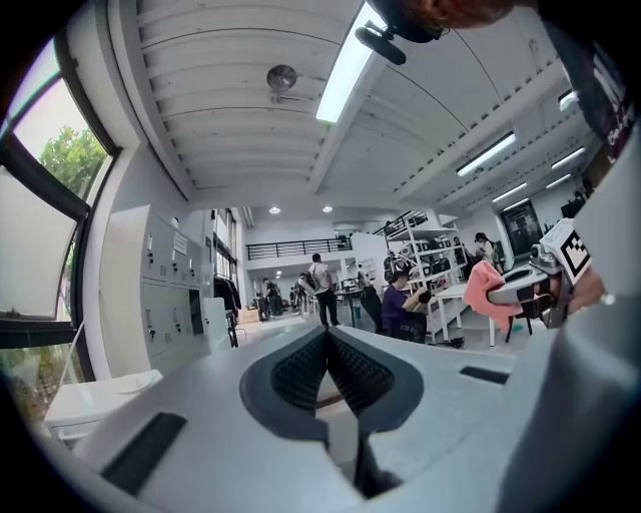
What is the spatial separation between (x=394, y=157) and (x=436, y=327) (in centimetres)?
278.4

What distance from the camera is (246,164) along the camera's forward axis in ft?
5.467

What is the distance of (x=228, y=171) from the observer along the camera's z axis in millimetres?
1684

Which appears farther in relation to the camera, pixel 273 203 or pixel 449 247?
pixel 449 247

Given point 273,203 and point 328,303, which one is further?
point 328,303

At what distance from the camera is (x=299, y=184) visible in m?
2.271

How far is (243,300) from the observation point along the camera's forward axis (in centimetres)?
498.7

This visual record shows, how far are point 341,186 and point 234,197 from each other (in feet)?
5.796

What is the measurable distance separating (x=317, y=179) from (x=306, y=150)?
1.471 feet

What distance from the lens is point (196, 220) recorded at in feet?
6.677

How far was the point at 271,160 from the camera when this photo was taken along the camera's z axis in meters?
1.707

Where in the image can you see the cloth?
(485, 289)

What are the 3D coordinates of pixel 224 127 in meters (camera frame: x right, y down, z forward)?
(-0.974, -1.265, 1.083)

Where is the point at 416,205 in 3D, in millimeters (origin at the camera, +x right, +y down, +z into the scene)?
(2293, -1177, 3249)

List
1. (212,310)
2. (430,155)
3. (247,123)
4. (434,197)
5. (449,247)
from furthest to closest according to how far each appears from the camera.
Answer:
(434,197) → (449,247) → (430,155) → (212,310) → (247,123)

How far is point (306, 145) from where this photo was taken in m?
1.589

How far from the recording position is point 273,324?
13.738 feet

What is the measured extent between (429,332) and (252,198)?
11.107ft
